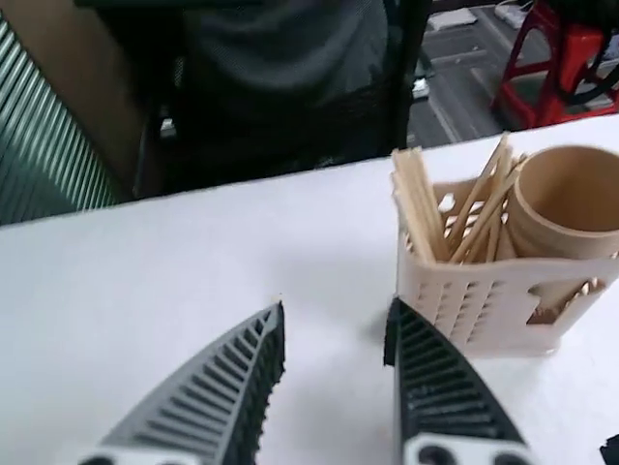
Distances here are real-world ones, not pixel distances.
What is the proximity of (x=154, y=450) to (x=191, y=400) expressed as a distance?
0.044 ft

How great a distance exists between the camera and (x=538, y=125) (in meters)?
1.52

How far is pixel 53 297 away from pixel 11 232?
0.449ft

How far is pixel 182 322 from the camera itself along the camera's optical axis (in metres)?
0.44

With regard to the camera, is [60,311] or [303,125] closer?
[60,311]

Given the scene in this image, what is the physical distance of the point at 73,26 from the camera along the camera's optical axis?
3.500 ft

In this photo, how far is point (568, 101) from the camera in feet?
4.74

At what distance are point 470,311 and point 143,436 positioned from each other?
28.3cm

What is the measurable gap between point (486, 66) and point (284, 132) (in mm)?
1433

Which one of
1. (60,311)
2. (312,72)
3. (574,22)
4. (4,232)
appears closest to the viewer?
(60,311)

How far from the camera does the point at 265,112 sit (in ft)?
2.46

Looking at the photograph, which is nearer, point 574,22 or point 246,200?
point 246,200

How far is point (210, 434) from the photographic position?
8.2cm

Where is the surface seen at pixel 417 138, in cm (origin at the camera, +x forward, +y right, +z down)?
(164.4, 40.5, -35.2)

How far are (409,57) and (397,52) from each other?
2.4cm

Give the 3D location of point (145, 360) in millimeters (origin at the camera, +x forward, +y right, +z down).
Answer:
(420, -157, 123)

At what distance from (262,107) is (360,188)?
0.986 feet

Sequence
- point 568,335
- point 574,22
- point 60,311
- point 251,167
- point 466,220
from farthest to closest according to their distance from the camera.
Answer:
point 574,22
point 251,167
point 60,311
point 568,335
point 466,220

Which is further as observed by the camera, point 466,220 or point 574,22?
point 574,22

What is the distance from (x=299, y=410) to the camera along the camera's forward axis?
14.75 inches

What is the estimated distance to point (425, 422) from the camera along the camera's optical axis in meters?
0.08

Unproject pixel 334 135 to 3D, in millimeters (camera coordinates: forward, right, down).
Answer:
(815, 46, -180)

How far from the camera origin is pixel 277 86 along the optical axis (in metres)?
0.71
